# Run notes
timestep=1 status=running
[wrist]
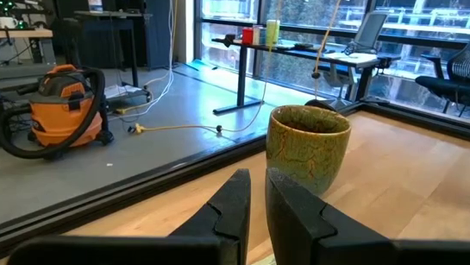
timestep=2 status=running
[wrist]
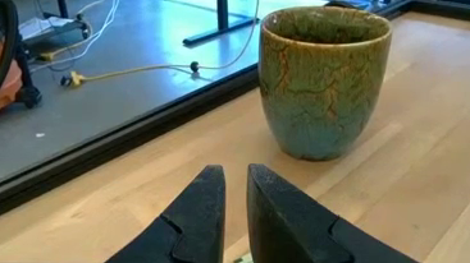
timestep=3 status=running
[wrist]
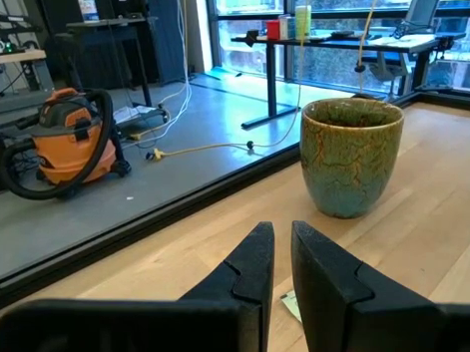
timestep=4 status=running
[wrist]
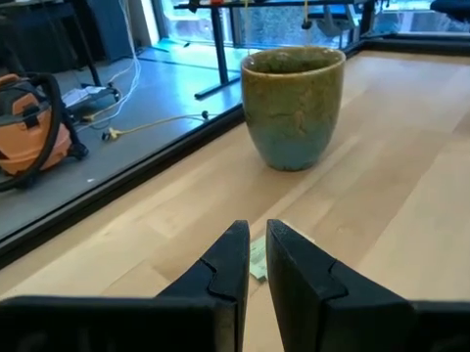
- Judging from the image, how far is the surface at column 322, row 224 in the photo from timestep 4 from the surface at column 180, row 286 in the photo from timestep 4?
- ~0.24 meters
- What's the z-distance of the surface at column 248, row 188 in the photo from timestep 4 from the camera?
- Roughly 0.34 meters.
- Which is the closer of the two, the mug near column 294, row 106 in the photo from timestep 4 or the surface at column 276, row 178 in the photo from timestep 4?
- The closer one is the mug near column 294, row 106 in the photo from timestep 4.
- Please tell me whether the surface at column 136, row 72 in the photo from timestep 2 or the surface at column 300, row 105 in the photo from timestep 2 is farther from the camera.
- The surface at column 136, row 72 in the photo from timestep 2 is further away.
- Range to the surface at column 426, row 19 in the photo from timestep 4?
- Roughly 3.00 meters from the viewpoint.
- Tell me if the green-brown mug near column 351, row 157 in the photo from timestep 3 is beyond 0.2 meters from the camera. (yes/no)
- Yes.
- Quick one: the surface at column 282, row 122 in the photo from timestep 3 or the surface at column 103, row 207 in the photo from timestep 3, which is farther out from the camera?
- It would be the surface at column 282, row 122 in the photo from timestep 3.
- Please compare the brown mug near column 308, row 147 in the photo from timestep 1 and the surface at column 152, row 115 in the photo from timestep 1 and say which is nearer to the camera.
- Should be the brown mug near column 308, row 147 in the photo from timestep 1.
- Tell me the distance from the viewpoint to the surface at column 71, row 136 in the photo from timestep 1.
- About 2.09 meters.
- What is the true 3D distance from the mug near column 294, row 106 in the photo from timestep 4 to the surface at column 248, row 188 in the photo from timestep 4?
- Approximately 0.10 meters.
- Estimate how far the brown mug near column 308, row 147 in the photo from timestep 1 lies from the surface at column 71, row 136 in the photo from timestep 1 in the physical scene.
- The distance is about 2.23 meters.
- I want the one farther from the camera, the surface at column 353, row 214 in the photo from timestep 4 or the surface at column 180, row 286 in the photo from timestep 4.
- The surface at column 353, row 214 in the photo from timestep 4 sits farther back.
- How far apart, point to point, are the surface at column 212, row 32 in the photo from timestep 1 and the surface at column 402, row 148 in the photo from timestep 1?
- It's about 4.97 meters.
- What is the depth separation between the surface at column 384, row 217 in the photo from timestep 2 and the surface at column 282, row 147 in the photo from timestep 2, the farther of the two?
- Depth difference is 0.06 meters.
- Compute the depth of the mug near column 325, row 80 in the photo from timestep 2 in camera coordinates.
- 0.31 meters.
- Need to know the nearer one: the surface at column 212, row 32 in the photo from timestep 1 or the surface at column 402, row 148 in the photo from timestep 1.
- The surface at column 402, row 148 in the photo from timestep 1 is closest.
